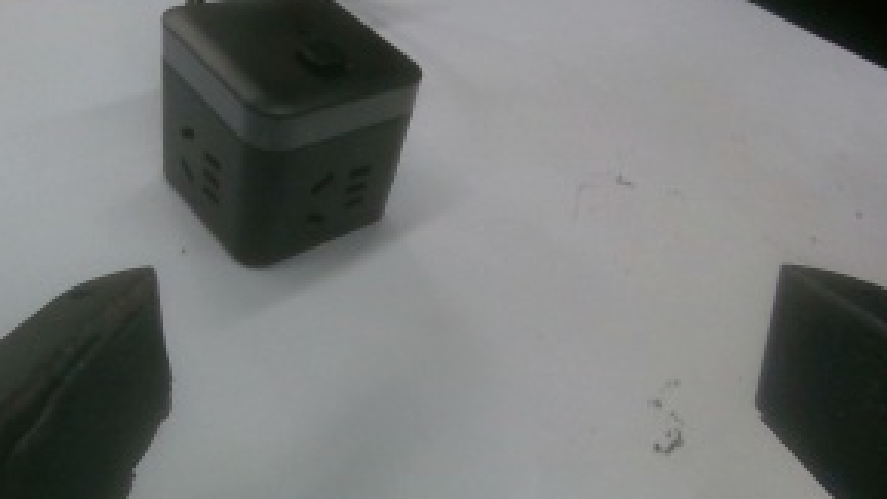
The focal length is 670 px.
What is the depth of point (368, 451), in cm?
17.0
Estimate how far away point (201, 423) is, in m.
0.165
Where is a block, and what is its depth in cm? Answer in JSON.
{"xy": [287, 121], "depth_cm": 17.0}
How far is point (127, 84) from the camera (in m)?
0.257
